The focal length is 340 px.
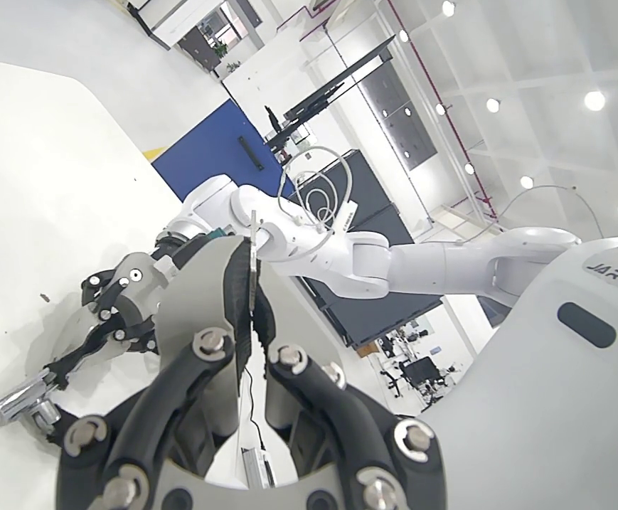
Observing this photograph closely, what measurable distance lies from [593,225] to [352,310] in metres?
3.548

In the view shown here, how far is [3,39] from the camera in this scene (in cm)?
150.4

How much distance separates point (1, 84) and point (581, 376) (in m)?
0.785

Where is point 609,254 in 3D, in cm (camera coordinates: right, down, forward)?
(32.6, -0.1, 40.5)

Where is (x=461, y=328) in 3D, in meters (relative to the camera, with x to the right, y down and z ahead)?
(2.575, 1.254, 6.176)

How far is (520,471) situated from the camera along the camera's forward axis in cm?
36.3

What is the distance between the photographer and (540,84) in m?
4.539

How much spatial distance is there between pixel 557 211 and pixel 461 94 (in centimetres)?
236.7

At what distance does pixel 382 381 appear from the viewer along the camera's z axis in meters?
5.929

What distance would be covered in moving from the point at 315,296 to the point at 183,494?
15.930ft

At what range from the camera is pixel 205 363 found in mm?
80

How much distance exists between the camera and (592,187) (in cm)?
489.7

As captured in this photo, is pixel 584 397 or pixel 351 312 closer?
pixel 584 397

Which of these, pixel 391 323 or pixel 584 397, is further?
pixel 391 323

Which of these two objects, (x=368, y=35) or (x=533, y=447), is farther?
(x=368, y=35)

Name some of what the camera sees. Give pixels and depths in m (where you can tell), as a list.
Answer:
- flat key (253, 263)
- chrome cylinder (18, 402): 0.200 m

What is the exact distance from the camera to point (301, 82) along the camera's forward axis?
20.653 feet

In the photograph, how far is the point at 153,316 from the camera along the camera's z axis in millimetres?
289
